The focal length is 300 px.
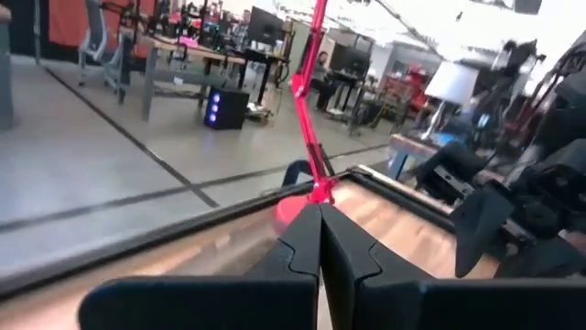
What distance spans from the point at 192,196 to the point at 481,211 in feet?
7.515

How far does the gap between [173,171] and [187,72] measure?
1.677 meters

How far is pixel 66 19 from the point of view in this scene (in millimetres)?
4262

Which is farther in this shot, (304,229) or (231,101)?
(231,101)

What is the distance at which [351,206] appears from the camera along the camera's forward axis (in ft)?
2.234

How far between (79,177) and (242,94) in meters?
2.394

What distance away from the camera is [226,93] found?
3.902m

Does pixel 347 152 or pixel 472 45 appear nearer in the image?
pixel 347 152

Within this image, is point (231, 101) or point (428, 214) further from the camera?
point (231, 101)

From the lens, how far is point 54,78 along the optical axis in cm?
409.9

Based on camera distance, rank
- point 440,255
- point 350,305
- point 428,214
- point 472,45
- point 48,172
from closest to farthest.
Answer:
point 350,305
point 440,255
point 428,214
point 48,172
point 472,45

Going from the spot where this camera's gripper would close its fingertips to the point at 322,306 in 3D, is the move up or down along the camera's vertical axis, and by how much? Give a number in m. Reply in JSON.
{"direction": "down", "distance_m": 0.153}

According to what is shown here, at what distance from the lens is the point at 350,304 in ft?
0.222

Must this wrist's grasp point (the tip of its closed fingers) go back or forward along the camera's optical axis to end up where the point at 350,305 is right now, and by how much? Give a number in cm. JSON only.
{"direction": "back", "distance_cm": 4.2}

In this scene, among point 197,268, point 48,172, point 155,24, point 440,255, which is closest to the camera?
point 197,268

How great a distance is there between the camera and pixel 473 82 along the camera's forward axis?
1725mm

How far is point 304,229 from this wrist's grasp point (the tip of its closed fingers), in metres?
0.030

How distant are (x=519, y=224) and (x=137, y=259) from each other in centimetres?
41.4

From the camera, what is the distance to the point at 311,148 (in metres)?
0.545

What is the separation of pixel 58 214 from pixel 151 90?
2.202 metres

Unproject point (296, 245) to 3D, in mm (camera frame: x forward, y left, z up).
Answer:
(72, 0, -19)

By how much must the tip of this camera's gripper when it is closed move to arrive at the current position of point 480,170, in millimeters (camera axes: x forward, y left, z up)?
(161, -160, 17)

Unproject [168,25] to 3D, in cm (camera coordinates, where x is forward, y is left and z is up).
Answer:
(380.8, 163.3, 184.3)

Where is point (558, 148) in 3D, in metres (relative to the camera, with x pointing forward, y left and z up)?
(0.275, -0.246, 0.018)

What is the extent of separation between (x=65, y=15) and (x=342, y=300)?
18.955 ft

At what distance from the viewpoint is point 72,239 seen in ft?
5.188

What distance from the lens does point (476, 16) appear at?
4.966 metres
